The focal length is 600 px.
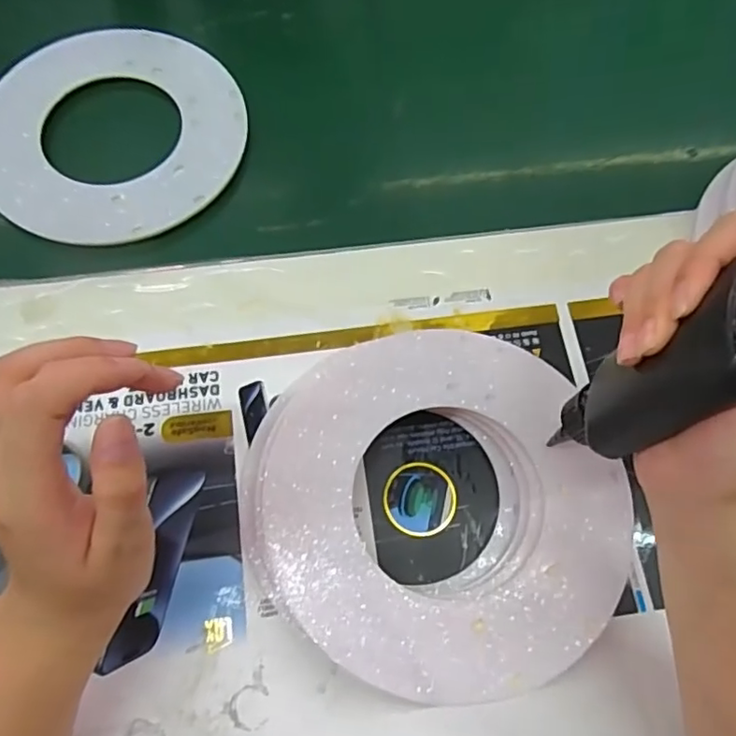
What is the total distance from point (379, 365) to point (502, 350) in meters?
0.074

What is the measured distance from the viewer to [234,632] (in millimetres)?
328

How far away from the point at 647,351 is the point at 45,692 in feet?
0.945

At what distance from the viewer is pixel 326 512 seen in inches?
12.59

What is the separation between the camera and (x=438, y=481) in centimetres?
36.4

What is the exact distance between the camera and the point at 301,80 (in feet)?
1.563

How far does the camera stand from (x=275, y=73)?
1.564ft

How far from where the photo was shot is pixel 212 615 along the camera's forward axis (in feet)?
1.087

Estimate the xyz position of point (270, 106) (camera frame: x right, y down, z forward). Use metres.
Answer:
(-0.074, -0.199, 0.465)

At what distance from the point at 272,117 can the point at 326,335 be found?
0.611 feet

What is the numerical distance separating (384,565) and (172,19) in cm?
47.4

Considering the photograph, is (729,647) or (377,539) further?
(377,539)

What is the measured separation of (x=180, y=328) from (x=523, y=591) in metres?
0.261

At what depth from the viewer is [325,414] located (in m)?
0.348

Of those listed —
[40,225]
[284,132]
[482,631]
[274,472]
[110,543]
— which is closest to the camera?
[110,543]

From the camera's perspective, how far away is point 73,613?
0.246 m

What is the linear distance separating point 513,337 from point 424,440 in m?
0.094

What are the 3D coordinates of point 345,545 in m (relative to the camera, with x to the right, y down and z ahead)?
(-0.012, 0.094, 0.315)

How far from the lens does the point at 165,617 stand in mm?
331

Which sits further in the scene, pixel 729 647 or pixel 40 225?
pixel 40 225

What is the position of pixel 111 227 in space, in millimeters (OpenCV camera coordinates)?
(-174, -95, 413)

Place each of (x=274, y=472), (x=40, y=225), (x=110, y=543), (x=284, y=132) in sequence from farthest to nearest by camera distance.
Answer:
(x=284, y=132), (x=40, y=225), (x=274, y=472), (x=110, y=543)
